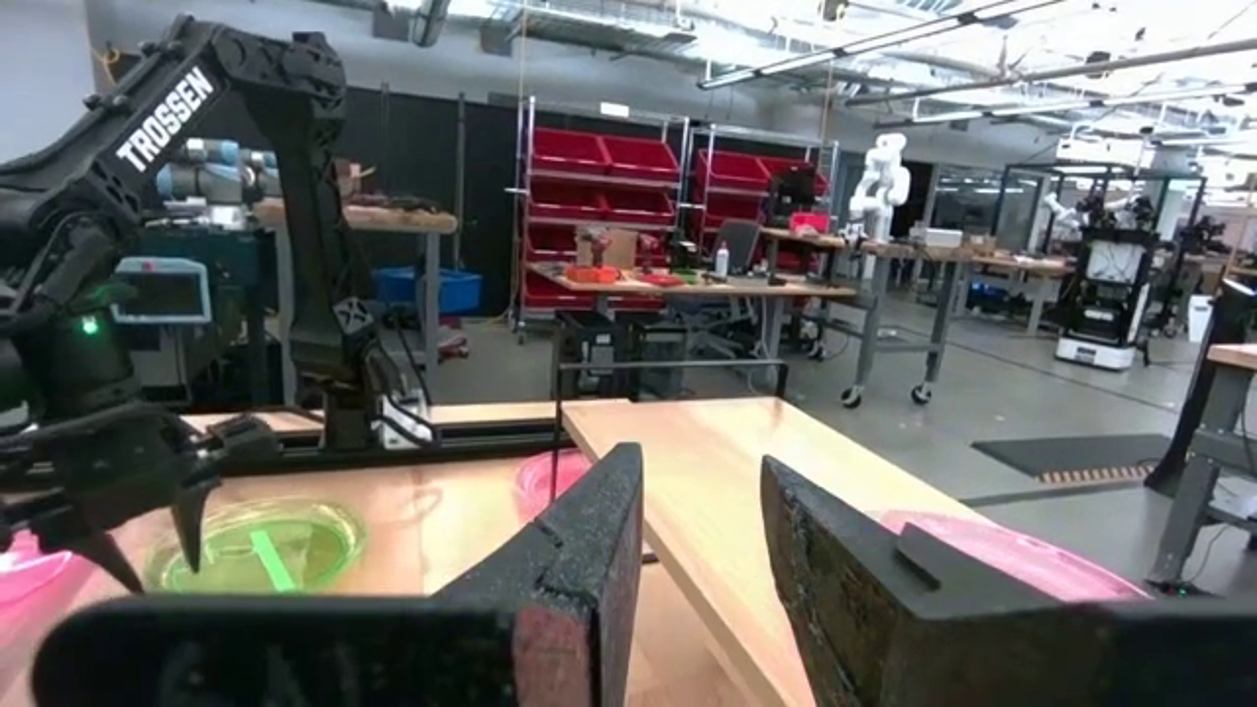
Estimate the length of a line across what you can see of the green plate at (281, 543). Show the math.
Physical span ≈ 15.7 cm
Edge pixels: (158, 545), (362, 545)
Span in the image = 362 − 158 = 204 px
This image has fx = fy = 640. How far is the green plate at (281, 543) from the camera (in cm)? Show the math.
Depth = focal length × physical span ÷ span in the image = 640 × 15.7 ÷ 204 = 49.3 cm
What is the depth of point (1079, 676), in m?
0.04
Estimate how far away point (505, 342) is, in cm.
417.7
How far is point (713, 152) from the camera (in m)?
4.67
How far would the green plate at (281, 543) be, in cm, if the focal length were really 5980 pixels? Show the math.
Depth = focal length × physical span ÷ span in the image = 5980 × 15.7 ÷ 204 = 460.2 cm
